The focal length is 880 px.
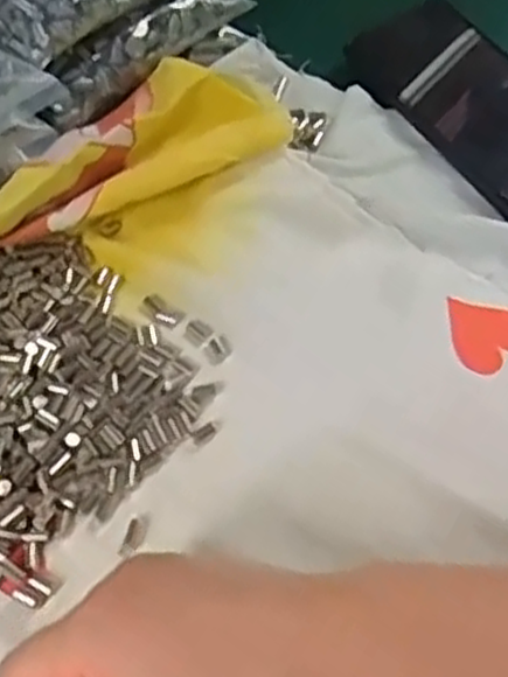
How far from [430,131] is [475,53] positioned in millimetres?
61

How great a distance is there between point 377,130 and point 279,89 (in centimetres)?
7.0

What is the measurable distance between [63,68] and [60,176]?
0.07 meters

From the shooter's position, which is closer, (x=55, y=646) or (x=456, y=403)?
(x=55, y=646)

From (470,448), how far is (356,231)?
123mm

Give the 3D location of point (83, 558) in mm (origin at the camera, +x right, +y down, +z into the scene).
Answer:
(-69, 87, 382)

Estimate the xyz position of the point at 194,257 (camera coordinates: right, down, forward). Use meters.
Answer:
(-0.030, -0.042, 0.449)

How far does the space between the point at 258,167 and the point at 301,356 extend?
109 millimetres

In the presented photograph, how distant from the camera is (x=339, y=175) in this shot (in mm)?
472

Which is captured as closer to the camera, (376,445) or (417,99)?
(376,445)

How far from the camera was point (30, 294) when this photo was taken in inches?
17.27

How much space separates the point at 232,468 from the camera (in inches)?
15.78

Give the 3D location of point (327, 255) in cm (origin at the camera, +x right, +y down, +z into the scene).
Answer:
(3.8, -4.3, 44.8)

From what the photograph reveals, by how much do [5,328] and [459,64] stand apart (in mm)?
288

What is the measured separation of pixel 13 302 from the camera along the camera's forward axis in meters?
0.43

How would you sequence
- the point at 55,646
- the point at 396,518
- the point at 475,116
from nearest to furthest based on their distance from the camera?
the point at 55,646
the point at 396,518
the point at 475,116

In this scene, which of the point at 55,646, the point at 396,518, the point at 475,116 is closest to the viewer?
the point at 55,646

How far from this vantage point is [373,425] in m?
0.41

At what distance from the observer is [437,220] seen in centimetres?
45.3

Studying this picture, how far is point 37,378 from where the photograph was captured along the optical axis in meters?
0.41

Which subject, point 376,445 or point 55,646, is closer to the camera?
point 55,646

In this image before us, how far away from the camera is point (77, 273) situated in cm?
45.0

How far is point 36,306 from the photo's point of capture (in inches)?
17.16
